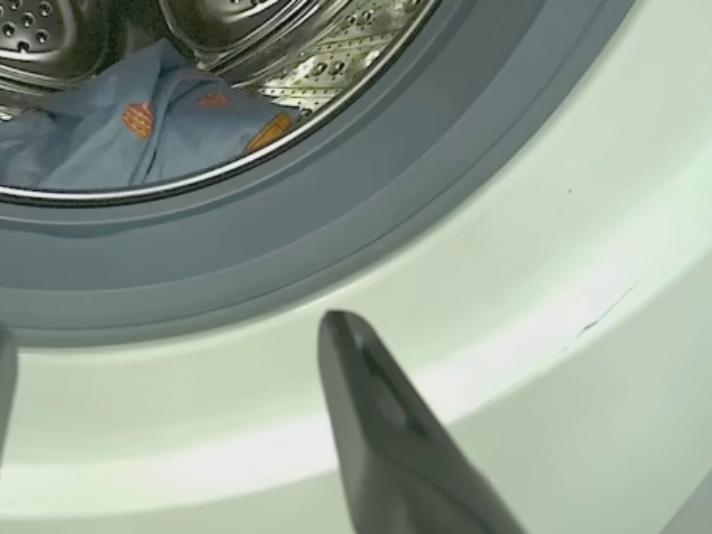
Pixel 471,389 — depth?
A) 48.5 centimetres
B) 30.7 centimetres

B

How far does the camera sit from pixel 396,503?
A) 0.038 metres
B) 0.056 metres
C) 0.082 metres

C

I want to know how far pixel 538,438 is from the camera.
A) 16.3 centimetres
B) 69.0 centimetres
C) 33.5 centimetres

C

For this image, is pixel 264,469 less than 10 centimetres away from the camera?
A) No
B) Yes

A

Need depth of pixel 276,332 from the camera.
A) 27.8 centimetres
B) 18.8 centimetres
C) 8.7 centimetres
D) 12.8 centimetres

A

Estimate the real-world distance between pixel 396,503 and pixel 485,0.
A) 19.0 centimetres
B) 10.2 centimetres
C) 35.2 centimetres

A

